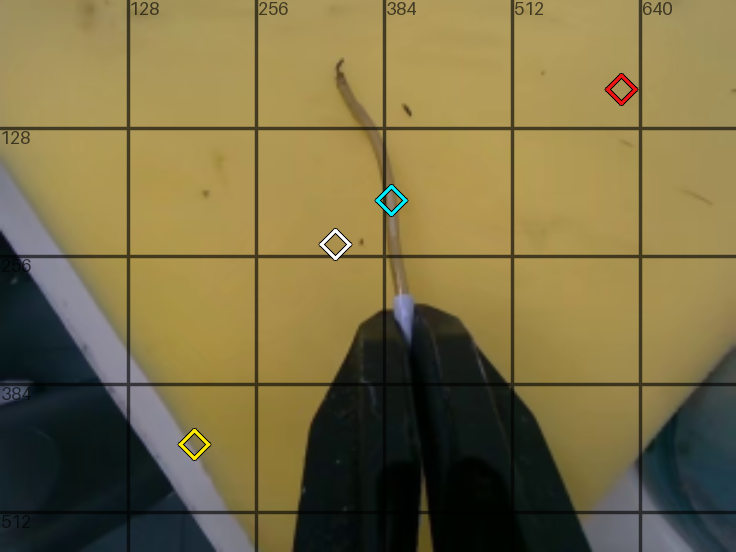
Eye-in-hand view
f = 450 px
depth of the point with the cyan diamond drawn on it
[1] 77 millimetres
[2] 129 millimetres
[2] 129 millimetres
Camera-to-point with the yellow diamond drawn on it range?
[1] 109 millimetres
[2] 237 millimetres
[1] 109 millimetres
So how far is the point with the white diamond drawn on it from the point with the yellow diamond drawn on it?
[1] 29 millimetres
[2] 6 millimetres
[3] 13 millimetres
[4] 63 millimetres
[4] 63 millimetres
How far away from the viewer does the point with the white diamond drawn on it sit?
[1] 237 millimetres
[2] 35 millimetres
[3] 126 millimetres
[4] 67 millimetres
[3] 126 millimetres
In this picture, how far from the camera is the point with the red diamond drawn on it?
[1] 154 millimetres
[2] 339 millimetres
[1] 154 millimetres
